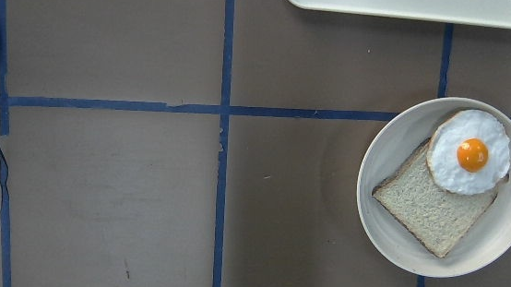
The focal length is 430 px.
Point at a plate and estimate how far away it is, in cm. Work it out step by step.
Position in the image: (498, 227)
Edge pixels: (442, 99), (442, 276)
Size in the image = 276 - 99 = 177 px
True size ≈ 20.0 cm
Distance from the camera = focal length * true size / size in the image = 430 * 20.0 / 177 = 48.6 cm
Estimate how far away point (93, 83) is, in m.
0.470
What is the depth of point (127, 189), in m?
0.486
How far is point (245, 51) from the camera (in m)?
0.470
